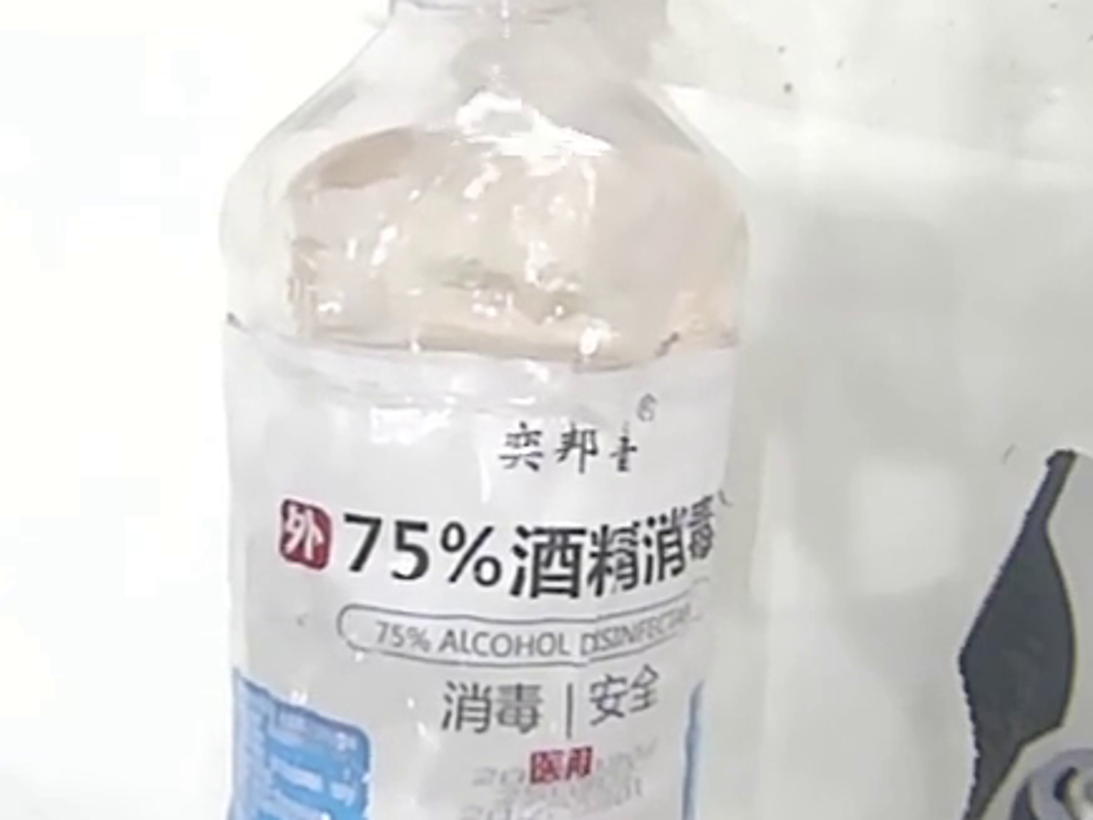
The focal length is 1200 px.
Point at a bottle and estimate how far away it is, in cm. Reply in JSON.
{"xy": [487, 262], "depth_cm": 12.8}
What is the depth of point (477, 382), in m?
0.127
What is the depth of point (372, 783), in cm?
13.4
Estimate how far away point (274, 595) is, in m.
0.137
